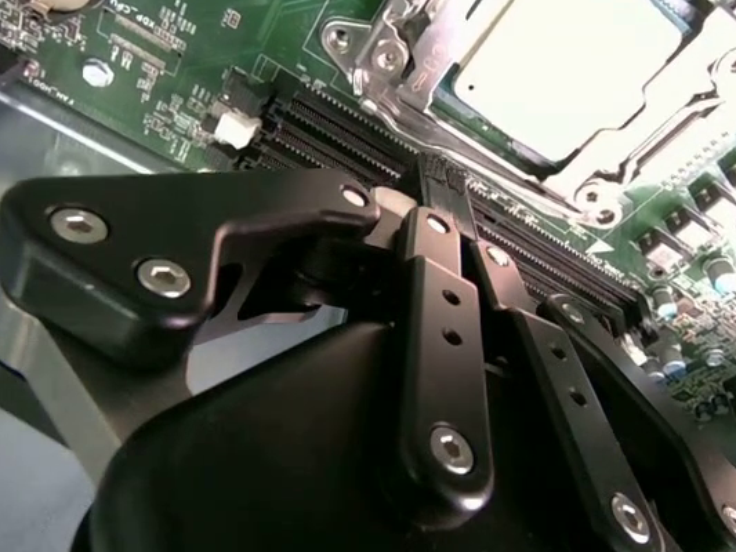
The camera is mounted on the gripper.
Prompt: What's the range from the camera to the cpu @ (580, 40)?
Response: around 5.0 in

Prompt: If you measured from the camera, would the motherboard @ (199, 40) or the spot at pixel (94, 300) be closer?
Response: the spot at pixel (94, 300)

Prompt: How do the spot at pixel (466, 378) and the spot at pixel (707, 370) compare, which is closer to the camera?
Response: the spot at pixel (466, 378)

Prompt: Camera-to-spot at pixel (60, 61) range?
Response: around 6.2 in

